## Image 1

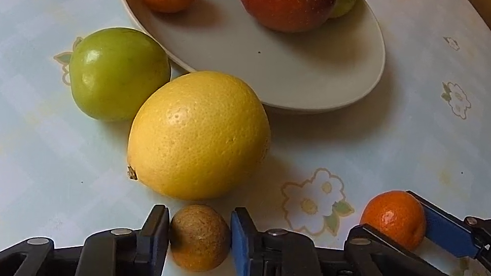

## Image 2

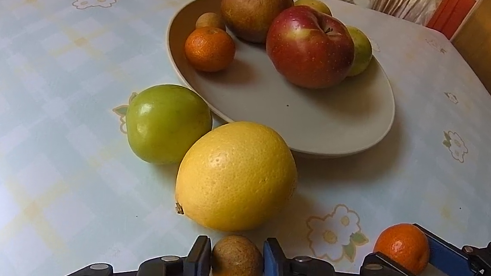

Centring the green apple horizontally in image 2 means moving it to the right.
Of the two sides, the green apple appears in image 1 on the left.
